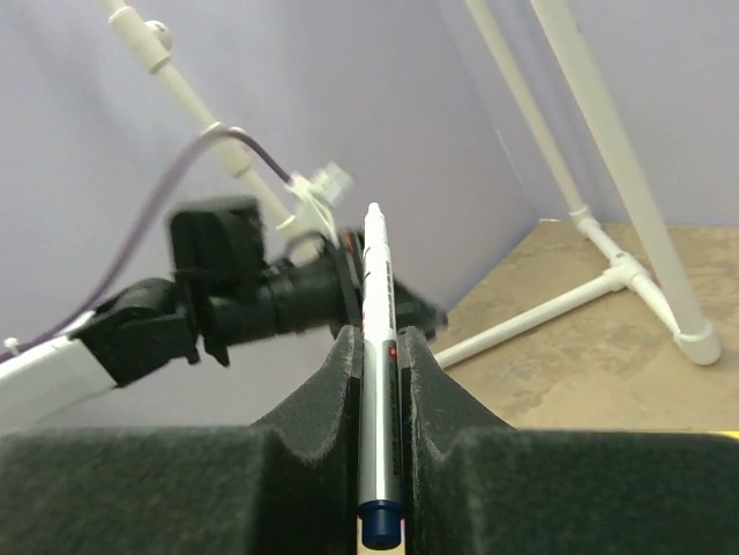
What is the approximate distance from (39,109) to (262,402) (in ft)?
1.686

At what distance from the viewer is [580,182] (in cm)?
86.0

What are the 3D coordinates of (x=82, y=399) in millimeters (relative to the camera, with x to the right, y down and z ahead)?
(-224, 95, 396)

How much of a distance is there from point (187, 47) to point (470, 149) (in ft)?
1.645

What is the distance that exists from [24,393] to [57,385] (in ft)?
0.079

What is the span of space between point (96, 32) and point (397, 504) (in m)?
0.774

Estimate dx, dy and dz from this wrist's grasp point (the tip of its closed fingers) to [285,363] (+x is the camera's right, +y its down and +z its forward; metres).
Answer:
(-0.141, 0.113, 0.682)

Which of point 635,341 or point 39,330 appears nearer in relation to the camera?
point 635,341

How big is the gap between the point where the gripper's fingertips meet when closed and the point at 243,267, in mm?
260

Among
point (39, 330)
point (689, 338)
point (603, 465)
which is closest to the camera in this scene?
point (603, 465)

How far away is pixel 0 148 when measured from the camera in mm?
640

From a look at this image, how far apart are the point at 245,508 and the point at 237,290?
37.4 cm

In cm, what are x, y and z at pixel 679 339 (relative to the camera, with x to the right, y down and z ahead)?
(33.3, 6.6, 52.2)

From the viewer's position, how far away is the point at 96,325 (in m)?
0.377

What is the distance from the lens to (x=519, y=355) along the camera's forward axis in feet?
2.345

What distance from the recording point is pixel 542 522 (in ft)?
0.103

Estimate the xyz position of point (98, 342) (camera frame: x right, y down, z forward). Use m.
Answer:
(-0.203, 0.049, 0.381)

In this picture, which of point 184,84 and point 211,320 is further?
point 184,84

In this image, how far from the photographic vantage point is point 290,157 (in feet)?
2.579

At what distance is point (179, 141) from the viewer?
2.377 ft

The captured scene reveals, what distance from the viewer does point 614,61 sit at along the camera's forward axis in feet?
2.191

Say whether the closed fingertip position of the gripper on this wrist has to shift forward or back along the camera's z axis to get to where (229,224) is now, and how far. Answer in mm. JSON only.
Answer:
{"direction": "forward", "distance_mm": 224}

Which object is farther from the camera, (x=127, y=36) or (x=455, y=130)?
(x=455, y=130)

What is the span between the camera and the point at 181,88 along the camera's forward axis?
0.604 m

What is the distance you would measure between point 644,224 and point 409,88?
0.524 m

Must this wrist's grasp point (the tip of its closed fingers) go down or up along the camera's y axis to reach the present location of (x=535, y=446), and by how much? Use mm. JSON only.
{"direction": "up", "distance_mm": 17}

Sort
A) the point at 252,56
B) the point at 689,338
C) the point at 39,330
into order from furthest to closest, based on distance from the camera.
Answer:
the point at 252,56, the point at 39,330, the point at 689,338
